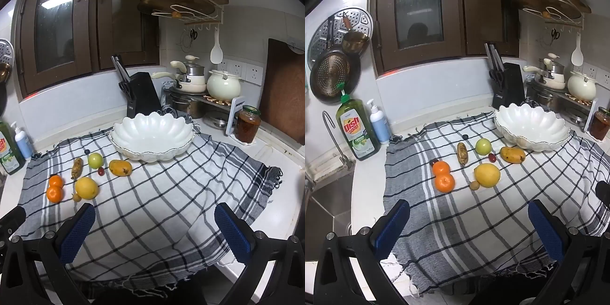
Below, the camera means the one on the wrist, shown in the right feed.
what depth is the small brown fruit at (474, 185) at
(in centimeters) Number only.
33.3
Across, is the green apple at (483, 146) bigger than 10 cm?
No
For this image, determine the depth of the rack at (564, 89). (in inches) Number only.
22.6
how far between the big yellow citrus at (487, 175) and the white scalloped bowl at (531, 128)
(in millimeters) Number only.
343
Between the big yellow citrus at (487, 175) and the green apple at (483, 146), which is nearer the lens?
big yellow citrus
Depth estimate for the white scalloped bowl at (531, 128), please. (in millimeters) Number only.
536
